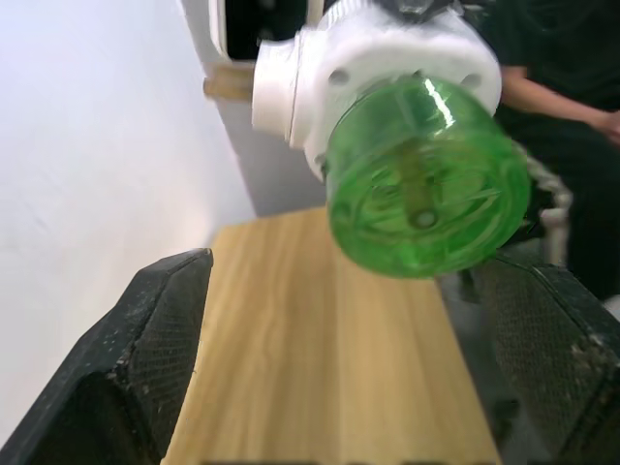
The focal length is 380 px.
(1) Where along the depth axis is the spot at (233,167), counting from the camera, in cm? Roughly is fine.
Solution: 78 cm.
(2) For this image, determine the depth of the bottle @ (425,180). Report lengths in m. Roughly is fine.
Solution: 0.08 m.
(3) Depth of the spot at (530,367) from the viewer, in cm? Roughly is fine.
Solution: 8 cm.
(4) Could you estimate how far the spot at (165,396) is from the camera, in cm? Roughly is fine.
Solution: 7 cm.
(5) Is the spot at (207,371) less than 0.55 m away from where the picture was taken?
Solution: Yes.
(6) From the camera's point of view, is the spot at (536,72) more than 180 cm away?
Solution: No.
